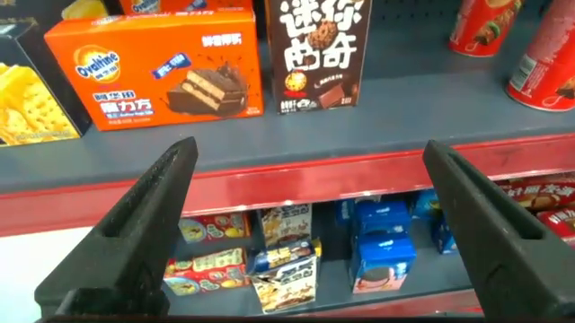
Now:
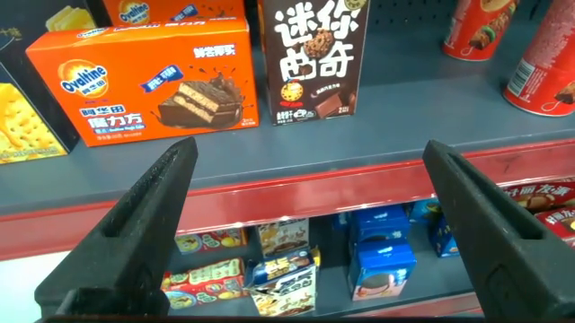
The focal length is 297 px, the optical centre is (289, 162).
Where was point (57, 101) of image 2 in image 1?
[71, 86]
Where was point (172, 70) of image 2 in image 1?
[181, 58]
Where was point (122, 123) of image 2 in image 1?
[132, 108]
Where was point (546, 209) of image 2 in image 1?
[551, 209]
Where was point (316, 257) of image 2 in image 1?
[317, 248]
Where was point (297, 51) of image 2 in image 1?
[302, 41]
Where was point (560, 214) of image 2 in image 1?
[563, 214]
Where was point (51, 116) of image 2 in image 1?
[66, 99]
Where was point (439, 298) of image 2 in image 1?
[439, 294]
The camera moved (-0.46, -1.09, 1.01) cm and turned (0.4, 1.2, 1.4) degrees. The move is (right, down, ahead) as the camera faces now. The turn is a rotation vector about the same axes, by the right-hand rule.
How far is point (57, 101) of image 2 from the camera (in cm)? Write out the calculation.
In image 1: (71, 86)
Lens distortion: small
Corrected for the turn = (71, 86) rotated by (-0.4, -1.2, -1.4) degrees = (60, 93)
Disparity in y = 93 - 101 = -8 px, too small to triangulate
Depth: about 29.5 cm
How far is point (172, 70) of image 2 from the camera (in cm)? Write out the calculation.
In image 1: (181, 58)
Lens distortion: small
Corrected for the turn = (181, 58) rotated by (-0.4, -1.2, -1.4) degrees = (172, 62)
Disparity in y = 62 - 70 = -8 px, too small to triangulate
Depth: about 26.5 cm
